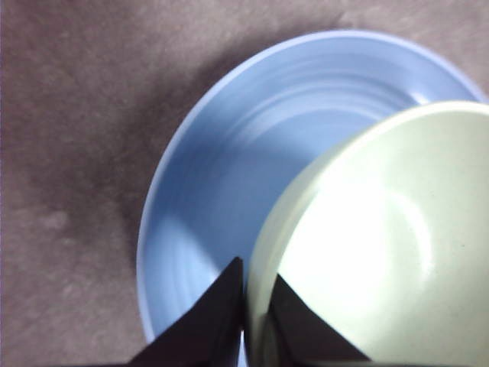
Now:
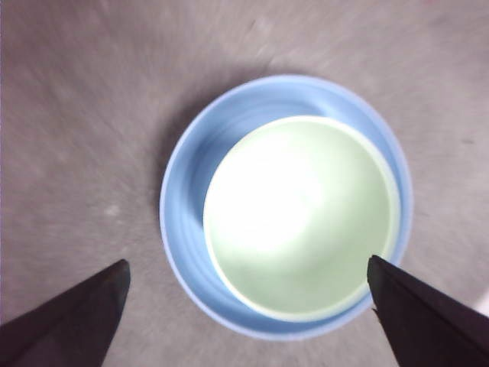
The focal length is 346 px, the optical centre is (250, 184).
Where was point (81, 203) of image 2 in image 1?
[2, 202]
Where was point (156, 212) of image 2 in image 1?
[132, 233]
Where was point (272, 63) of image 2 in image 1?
[344, 17]
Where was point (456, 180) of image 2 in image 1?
out of view
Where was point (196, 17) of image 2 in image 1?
out of view
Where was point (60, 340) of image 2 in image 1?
on the gripper
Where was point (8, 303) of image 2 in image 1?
out of view
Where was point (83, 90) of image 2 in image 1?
[36, 10]
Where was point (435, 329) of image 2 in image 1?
on the gripper
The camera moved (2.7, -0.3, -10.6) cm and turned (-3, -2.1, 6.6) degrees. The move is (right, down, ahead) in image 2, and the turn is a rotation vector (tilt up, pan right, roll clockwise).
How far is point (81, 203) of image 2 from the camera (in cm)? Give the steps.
In image 1: (2, 202)
Lens distortion: small
Corrected for the turn = (2, 202) rotated by (3, 2.1, -6.6) degrees = (24, 211)
Disparity in x = 24 − 81 = -57 px
Pixels from centre = 24 − 250 = -226 px
Depth = (focal length × move right − pixels from centre × move ahead) ÷ disparity = (346 × 2.7 − (-226) × (-10.6)) ÷ (-57) = (934.2 − 2395.6) ÷ (-57) = -1461.4 ÷ (-57) = 25.6 cm
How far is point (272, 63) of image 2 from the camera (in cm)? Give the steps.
In image 1: (344, 17)
Lens distortion: small
Corrected for the turn = (344, 17) rotated by (3, 2.1, -6.6) degrees = (339, -19)
Disparity in y = -19 − 63 = -82 px
Pixels from centre = -19 − 184 = -203 px
Depth = (focal length × move down − pixels from centre × move ahead) ÷ disparity = (346 × (-0.3) − (-203) × (-10.6)) ÷ (-82) = (-103.8 − 2151.8) ÷ (-82) = -2255.6 ÷ (-82) = 27.5 cm
